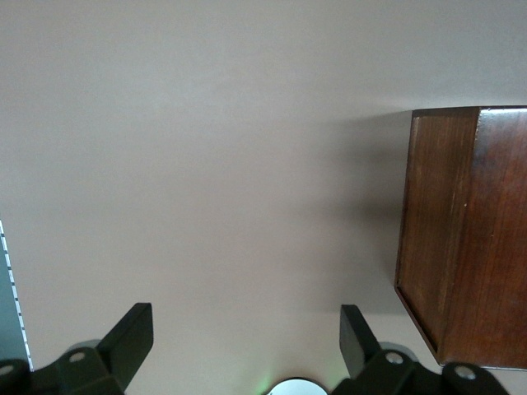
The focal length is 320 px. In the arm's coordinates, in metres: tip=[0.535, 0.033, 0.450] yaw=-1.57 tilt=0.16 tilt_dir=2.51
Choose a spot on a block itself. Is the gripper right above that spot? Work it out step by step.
Block itself: at (462, 275)
Where the gripper would land: (283, 182)
Offset right in the picture: about 0.235 m
Offset up in the picture: about -0.088 m
Picture right, in the arm's axes = (cos(yaw), sin(yaw)) = (cos(-1.57), sin(-1.57)) = (0.001, -1.000)
Picture up, in the arm's axes = (-sin(yaw), cos(yaw)) = (1.000, 0.001)
Move = offset right * picture right + offset up * picture up = 0.235 * (0.001, -1.000) + (-0.088) * (1.000, 0.001) = (-0.088, -0.235) m
Target = tip + move = (0.535, 0.033) + (-0.088, -0.235) = (0.447, -0.202) m
Length of the move = sqrt((-0.088)^2 + (-0.235)^2) = 0.251 m
Lined up (within 0.02 m)? 0.251 >= 0.02, so no
